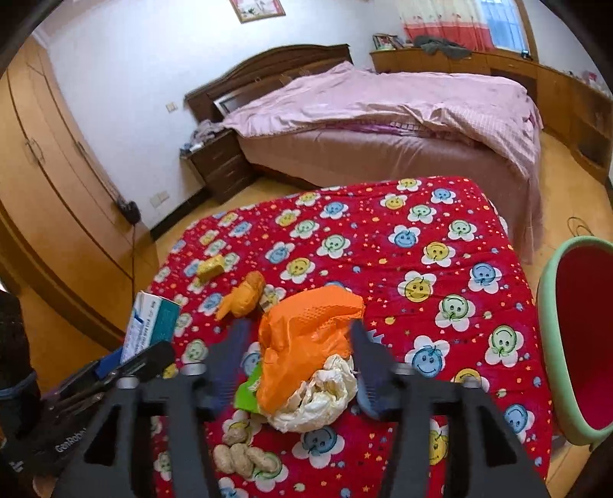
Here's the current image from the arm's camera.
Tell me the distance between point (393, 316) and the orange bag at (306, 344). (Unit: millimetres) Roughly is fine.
89 mm
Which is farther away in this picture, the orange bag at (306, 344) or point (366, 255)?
point (366, 255)
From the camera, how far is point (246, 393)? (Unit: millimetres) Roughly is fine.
179 mm
